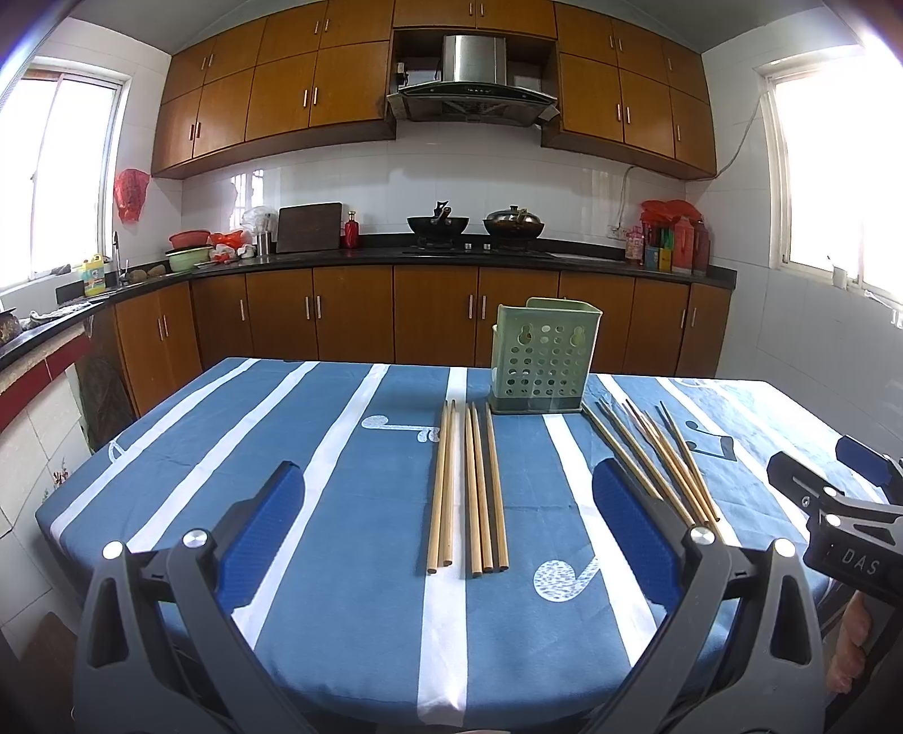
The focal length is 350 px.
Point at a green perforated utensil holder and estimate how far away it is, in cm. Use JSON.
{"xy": [543, 343], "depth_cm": 40.3}
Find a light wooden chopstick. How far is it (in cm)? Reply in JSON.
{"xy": [478, 439], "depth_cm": 37.4}
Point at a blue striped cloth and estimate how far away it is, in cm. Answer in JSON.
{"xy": [346, 620], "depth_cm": 17.0}
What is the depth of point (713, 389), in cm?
52.7
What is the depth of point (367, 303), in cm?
148.7
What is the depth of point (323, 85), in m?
1.245
